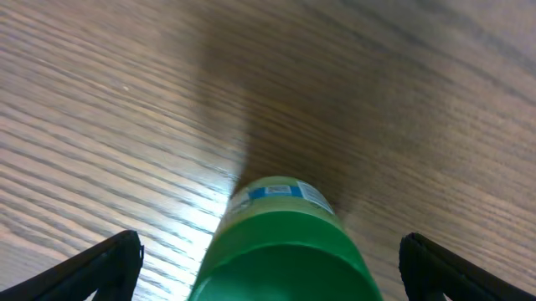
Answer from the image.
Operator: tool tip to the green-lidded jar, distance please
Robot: I'd put it at 0.5 in.
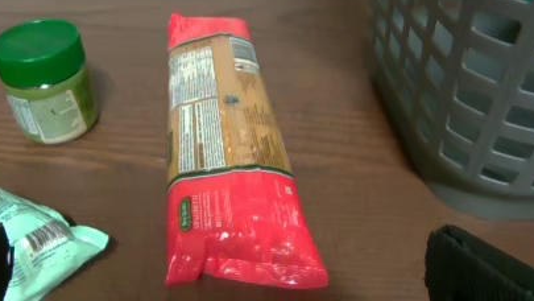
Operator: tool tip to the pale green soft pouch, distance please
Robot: I'd put it at 7.0 in.
